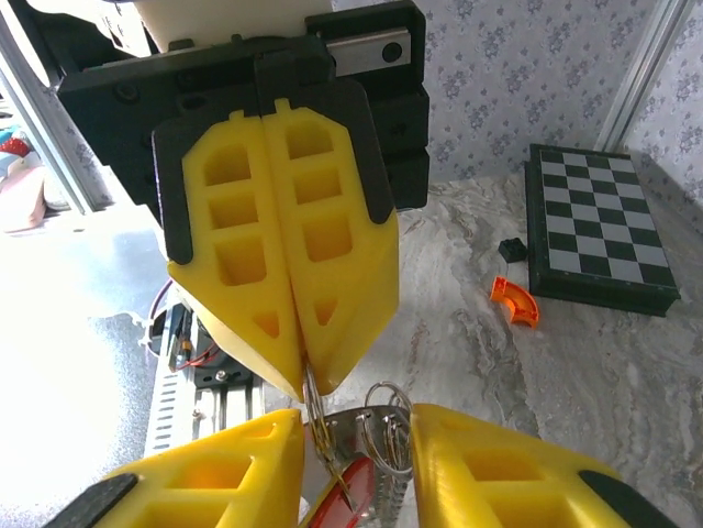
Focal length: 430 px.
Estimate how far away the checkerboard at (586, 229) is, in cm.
63.0
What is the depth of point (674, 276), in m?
0.636
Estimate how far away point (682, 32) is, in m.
0.712
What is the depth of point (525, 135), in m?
0.846
